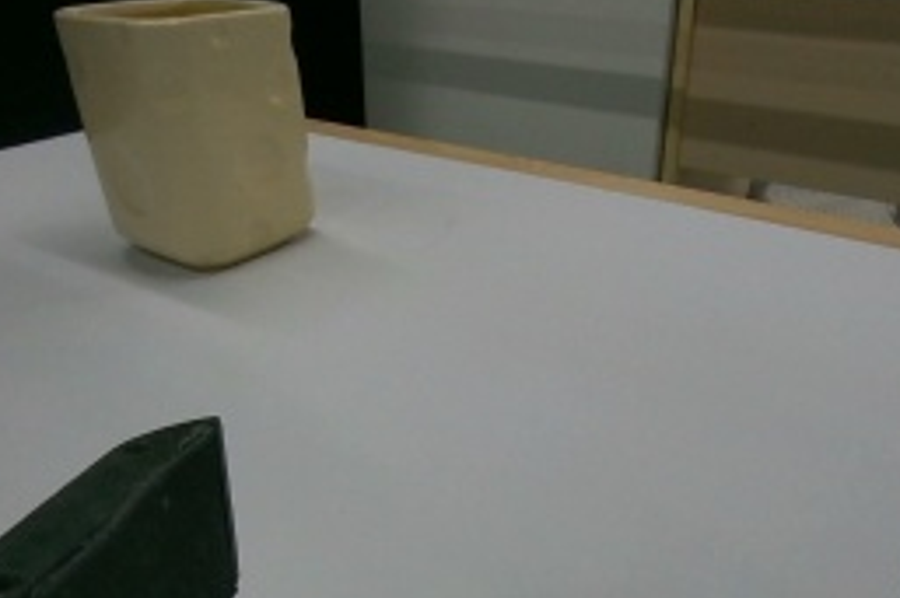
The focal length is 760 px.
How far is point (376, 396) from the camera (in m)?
0.27
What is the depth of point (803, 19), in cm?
127.3
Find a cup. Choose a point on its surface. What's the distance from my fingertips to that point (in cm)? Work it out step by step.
Where the fingertips would meet: at (563, 446), depth ~ 11.2 cm
Cup: at (190, 131), depth ~ 32.6 cm
Forward = object depth - fingertip depth = 32.6 - 11.2 = 21.4 cm
Right of the fingertips ~ -14.3 cm
Down from the fingertips ~ -12.3 cm
Total distance = sqrt(forward**2 + right**2 + down**2) = sqrt(21.4**2 + (-14.3)**2 + (-12.3)**2) = 28.5 cm
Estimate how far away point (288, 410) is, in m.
0.26
